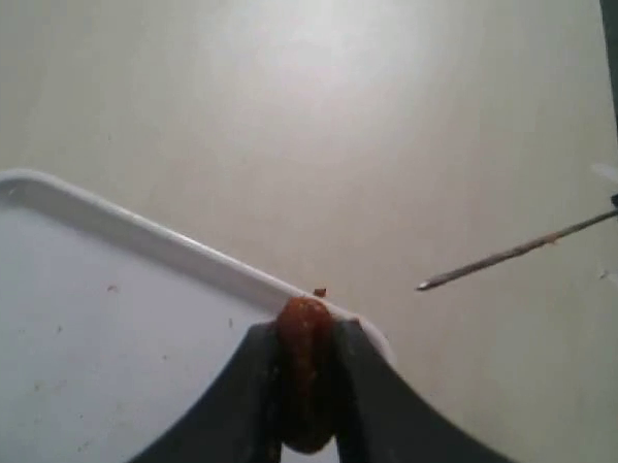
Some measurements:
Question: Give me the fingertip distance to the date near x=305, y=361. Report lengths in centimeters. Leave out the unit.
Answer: 1.0

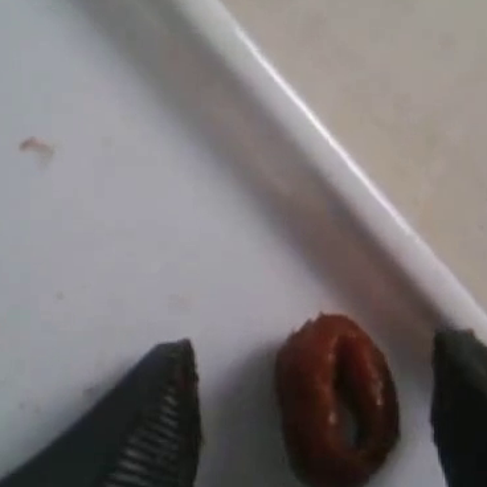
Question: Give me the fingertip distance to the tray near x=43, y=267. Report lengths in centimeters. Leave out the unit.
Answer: 5.5

